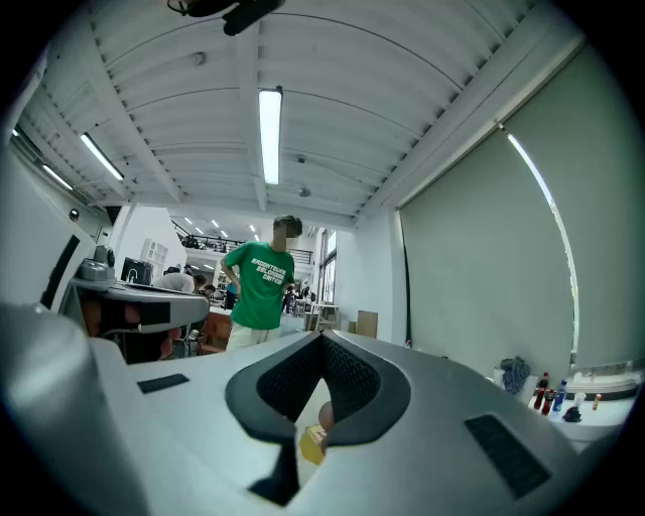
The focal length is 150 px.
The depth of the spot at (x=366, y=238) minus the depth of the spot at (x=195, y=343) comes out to 1.08m.
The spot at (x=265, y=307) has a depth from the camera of 1.04m.
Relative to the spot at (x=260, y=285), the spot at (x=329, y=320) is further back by 1.78m.
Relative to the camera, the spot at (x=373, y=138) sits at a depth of 1.43m.
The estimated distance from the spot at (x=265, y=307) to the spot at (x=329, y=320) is 2.07m.
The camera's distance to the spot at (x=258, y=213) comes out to 2.76m.
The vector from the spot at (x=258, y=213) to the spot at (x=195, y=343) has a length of 2.47m.
